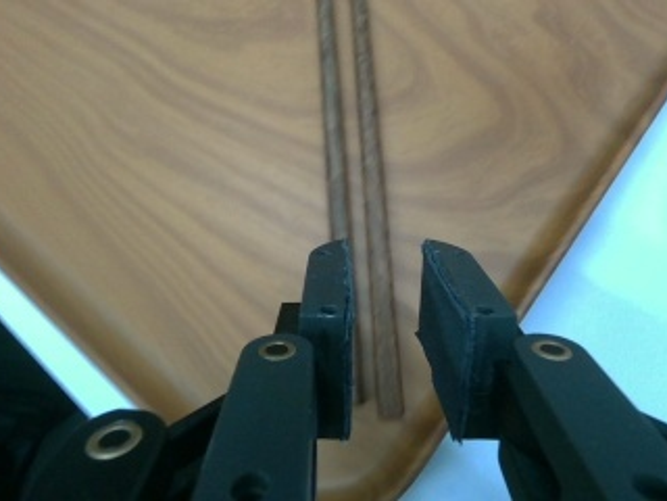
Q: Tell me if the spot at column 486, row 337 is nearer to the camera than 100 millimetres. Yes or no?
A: yes
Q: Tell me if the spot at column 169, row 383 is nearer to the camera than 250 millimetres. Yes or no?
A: yes
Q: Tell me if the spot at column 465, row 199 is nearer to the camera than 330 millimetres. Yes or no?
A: yes
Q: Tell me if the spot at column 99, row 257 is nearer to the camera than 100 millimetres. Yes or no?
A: no
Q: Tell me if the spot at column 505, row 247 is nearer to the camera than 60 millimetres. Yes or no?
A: no
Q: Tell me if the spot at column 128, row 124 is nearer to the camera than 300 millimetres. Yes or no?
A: yes
